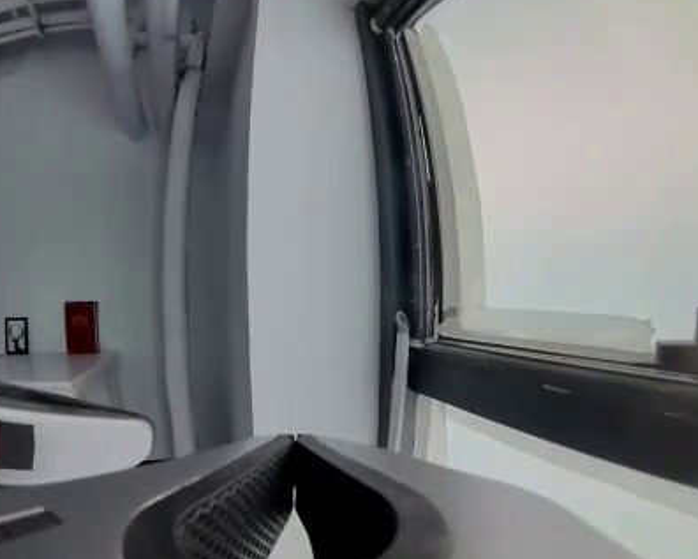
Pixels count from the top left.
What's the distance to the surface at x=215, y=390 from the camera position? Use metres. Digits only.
1.214
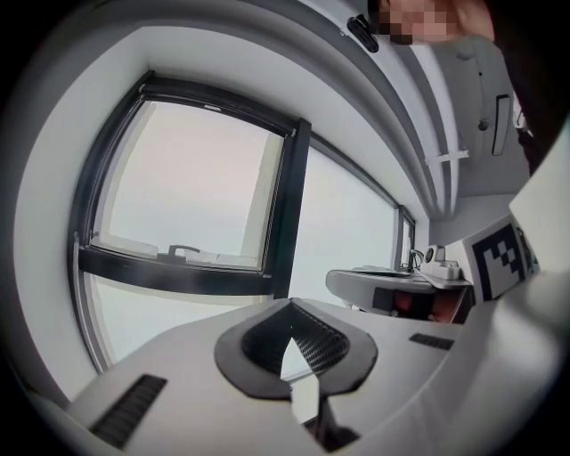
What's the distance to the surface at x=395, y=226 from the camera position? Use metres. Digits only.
1.411
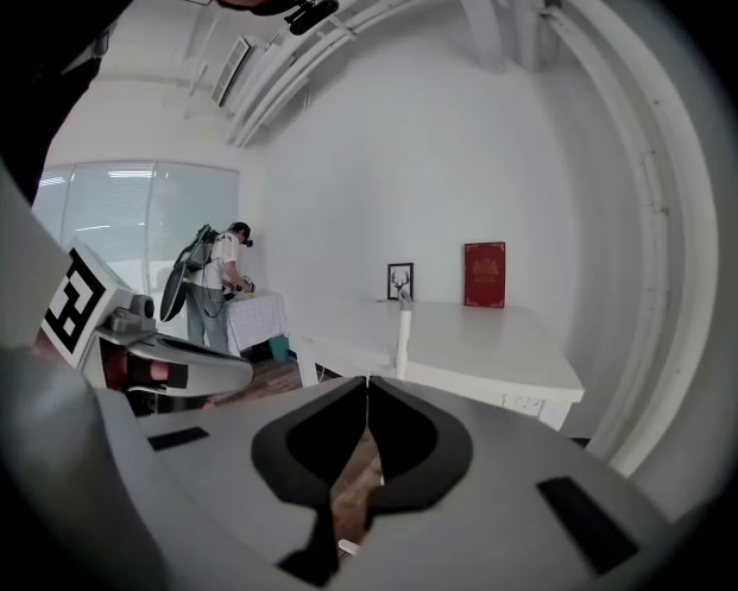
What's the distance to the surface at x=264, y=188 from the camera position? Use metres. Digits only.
1.832
